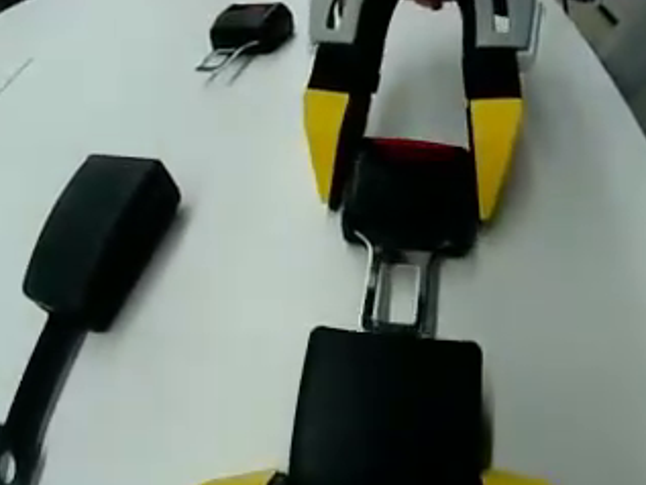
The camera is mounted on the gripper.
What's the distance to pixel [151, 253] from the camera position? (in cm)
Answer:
18.1
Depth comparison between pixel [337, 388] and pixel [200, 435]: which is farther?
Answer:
pixel [200, 435]
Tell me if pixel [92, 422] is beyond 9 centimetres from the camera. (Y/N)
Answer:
Y
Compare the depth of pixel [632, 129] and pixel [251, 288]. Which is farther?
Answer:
pixel [632, 129]
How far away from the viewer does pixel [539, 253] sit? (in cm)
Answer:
16.1
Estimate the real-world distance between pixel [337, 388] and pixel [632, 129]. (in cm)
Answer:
23.5
